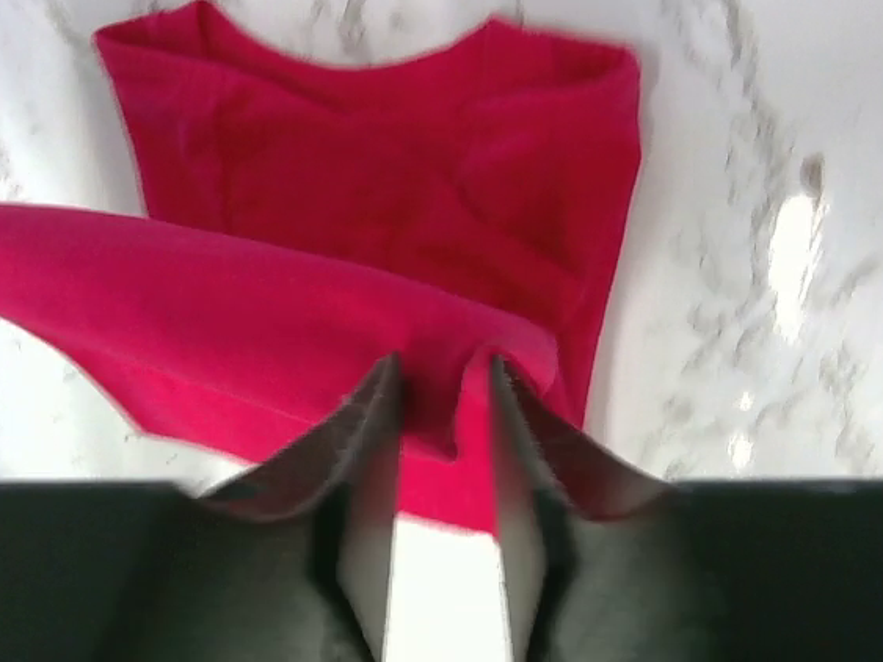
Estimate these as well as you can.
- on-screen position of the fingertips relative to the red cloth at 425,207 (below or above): below
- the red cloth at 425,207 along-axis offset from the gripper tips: 4.5 inches
